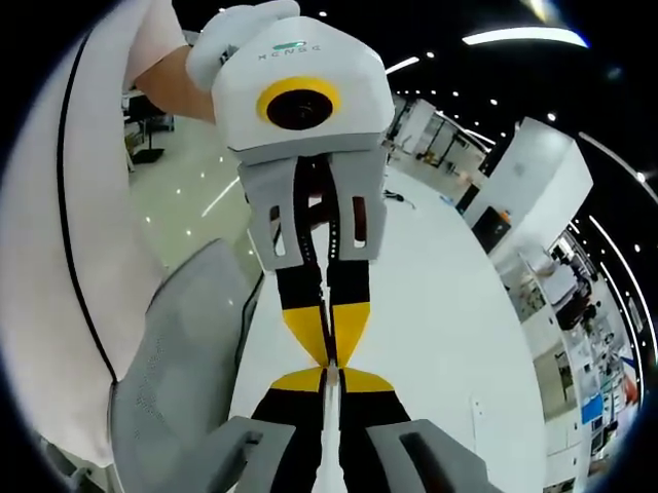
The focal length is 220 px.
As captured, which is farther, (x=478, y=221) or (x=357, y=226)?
(x=478, y=221)

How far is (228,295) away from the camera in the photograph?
1.134 feet

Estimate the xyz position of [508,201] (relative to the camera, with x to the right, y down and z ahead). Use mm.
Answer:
(2286, -795, 2009)

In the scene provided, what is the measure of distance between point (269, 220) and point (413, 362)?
481 mm

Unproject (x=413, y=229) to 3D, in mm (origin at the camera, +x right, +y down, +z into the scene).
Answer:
(369, -151, 905)

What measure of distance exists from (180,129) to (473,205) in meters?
5.244

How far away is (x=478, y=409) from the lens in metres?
0.390

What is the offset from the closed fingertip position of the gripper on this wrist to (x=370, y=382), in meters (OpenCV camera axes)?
(0.007, 0.000, -0.039)

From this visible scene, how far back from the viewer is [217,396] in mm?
264

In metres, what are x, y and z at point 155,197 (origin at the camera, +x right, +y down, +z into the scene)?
(-1.921, -0.726, 1.733)

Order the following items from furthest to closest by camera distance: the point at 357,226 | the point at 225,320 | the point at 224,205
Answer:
the point at 224,205
the point at 225,320
the point at 357,226

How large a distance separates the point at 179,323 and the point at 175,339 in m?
0.025

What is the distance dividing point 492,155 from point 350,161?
3.785 m

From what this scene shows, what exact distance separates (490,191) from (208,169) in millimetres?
3926

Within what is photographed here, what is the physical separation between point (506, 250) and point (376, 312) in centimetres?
257.6

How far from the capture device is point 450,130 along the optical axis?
422.3cm

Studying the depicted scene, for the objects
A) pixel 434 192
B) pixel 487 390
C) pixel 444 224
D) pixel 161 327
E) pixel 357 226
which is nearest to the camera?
pixel 357 226

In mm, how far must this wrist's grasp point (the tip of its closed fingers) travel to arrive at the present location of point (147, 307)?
240

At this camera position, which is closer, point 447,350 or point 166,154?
point 447,350

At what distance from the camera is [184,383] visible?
0.214 m

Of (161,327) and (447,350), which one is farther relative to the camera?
(447,350)

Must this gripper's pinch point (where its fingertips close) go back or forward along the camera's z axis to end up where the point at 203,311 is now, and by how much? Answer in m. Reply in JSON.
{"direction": "forward", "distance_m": 0.159}

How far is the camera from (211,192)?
6.968 ft

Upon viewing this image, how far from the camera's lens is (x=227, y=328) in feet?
1.106

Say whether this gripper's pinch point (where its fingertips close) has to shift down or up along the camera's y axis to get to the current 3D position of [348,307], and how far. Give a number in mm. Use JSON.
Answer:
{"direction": "up", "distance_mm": 31}

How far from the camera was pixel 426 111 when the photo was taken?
416.4 cm

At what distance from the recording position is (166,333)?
0.212 meters
